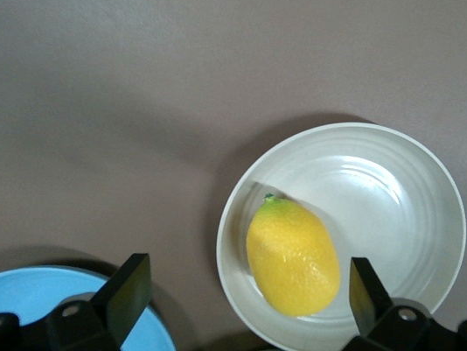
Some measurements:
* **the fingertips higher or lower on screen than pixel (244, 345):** Higher.
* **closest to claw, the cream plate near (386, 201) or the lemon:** The lemon.
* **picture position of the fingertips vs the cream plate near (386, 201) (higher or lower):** Lower.
